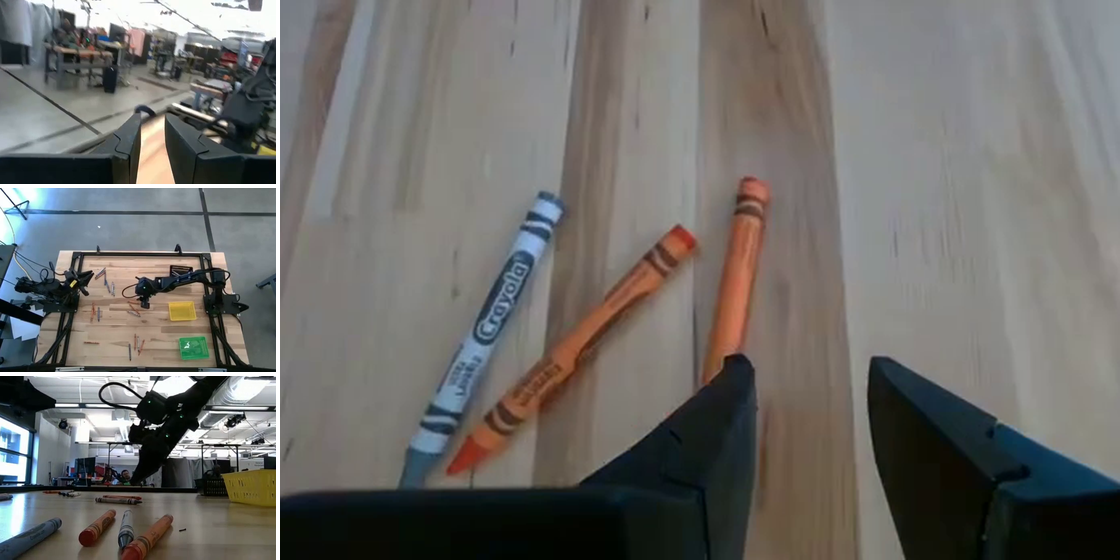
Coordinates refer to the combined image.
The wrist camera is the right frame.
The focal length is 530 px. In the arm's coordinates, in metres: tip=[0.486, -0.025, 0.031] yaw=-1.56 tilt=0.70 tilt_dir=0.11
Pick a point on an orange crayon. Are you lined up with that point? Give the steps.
Orange crayon: pixel (736, 290)
Going straight down, the gripper lands at: (819, 401)
Error right in the picture ≈ -0.023 m
Error up in the picture ≈ 0.031 m
Picture right, in the arm's axes = (cos(yaw), sin(yaw)) = (cos(-1.56), sin(-1.56)) = (0.011, -1.000)
Picture up, in the arm's axes = (-sin(yaw), cos(yaw)) = (1.000, 0.011)
Move = error right × picture right + error up × picture up = -0.023 × (0.011, -1.000) + 0.031 × (1.000, 0.011) = (0.031, 0.023) m
Goal = tip + move = (0.486, -0.025) + (0.031, 0.023) = (0.517, -0.002) m
Distance to move = √(0.031² + 0.023²) = 0.039 m
Lined up (within 0.02 m)? 0.039 ≥ 0.02, so no
